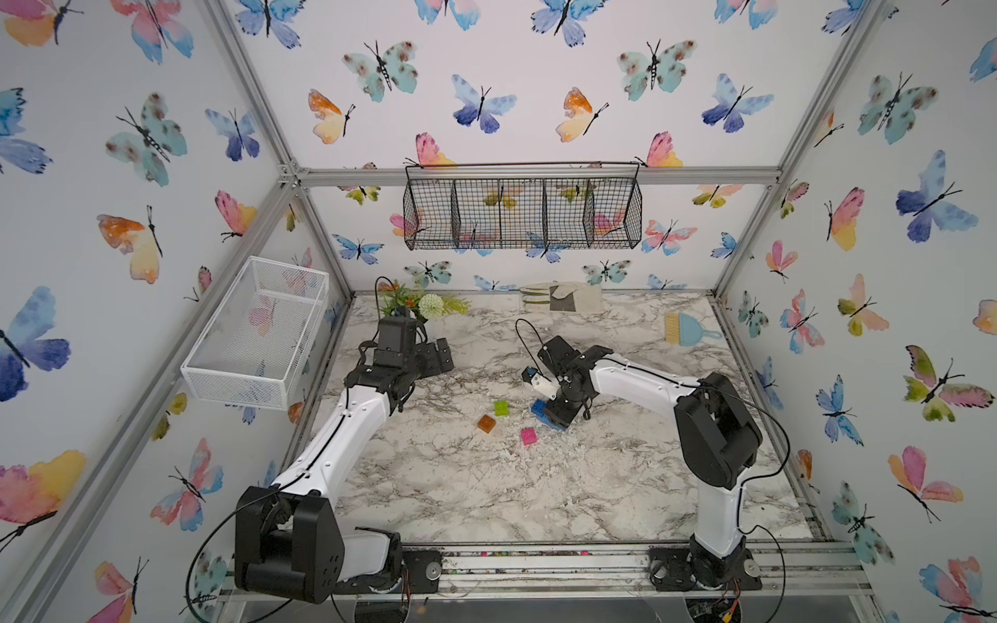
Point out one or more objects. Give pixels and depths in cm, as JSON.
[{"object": "orange lego brick", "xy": [487, 424], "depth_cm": 94.3}, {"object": "blue dustpan brush", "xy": [681, 329], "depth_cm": 114.0}, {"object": "potted flower plant", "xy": [423, 306], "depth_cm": 97.6}]
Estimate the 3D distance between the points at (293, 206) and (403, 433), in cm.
63.3
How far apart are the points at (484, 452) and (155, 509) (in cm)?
57.6
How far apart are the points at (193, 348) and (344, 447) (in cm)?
33.3
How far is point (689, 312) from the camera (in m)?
1.188
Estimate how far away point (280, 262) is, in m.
0.759
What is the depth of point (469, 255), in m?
1.162
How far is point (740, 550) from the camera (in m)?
0.659
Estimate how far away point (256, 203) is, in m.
0.863
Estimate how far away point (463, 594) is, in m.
0.734
